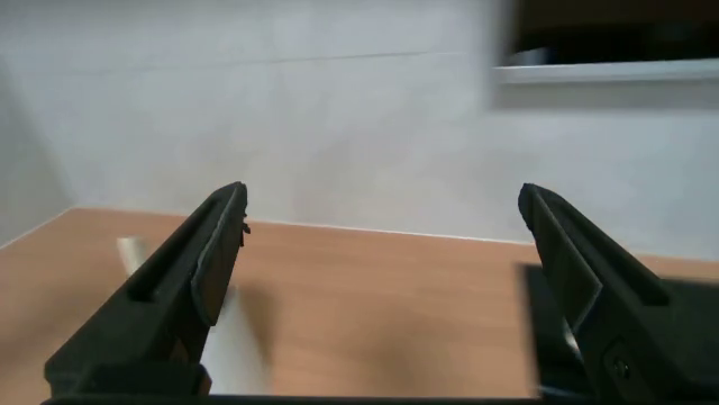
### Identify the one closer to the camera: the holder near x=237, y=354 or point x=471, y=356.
The holder near x=237, y=354

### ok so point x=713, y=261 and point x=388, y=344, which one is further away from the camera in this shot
Point x=713, y=261

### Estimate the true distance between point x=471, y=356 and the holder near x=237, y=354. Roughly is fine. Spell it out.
Thirty-four centimetres

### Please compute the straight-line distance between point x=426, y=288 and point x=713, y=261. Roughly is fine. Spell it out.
Fifty-five centimetres

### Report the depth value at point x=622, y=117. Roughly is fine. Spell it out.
Sixty-three centimetres

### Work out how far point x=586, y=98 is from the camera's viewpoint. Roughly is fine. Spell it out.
Sixty-three centimetres

